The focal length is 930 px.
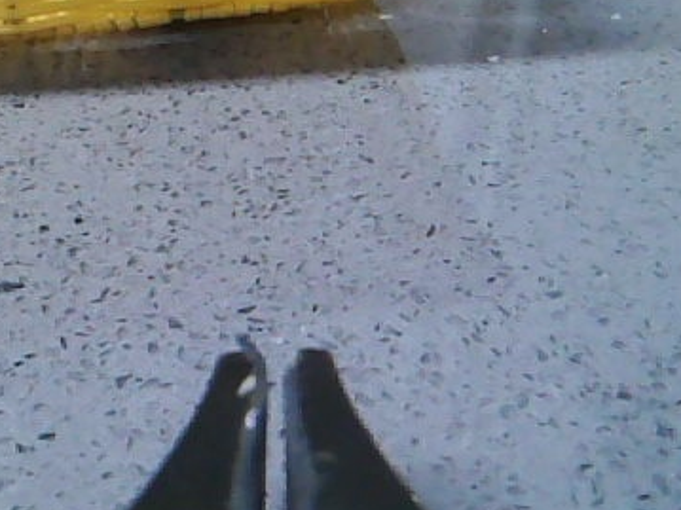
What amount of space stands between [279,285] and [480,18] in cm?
13.2

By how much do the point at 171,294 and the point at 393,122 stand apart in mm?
82

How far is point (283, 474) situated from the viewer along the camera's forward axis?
99 millimetres

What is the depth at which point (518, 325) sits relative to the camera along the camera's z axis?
7.52 inches

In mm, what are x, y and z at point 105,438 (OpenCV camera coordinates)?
(-41, 32, 163)

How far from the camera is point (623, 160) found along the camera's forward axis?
0.769ft

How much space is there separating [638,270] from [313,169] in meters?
0.075

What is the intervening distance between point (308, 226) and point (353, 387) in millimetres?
45

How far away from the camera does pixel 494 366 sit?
18.3 centimetres

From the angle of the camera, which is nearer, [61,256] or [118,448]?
[118,448]

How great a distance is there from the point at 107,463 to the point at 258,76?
12.5 cm

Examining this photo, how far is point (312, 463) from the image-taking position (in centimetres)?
8.8

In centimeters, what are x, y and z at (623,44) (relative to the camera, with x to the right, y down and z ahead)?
(8.3, -6.2, 27.7)

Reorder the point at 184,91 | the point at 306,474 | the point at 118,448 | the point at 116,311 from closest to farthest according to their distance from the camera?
1. the point at 306,474
2. the point at 118,448
3. the point at 116,311
4. the point at 184,91

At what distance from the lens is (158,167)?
219mm

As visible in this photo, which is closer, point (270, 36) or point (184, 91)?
point (184, 91)

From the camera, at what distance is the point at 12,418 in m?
0.165

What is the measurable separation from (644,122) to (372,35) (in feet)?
0.260

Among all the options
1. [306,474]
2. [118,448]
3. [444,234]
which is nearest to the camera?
[306,474]

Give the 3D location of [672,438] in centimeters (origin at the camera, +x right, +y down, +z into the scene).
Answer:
(5.8, 3.2, 17.5)

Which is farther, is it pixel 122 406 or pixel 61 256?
pixel 61 256

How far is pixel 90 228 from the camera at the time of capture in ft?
0.661

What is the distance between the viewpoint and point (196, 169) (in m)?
0.219
